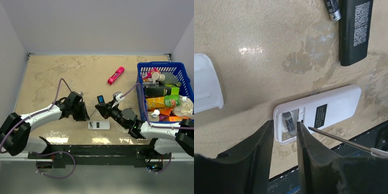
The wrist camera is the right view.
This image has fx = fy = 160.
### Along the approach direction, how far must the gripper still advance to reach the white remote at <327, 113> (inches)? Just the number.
1.6

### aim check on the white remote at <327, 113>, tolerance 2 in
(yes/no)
no

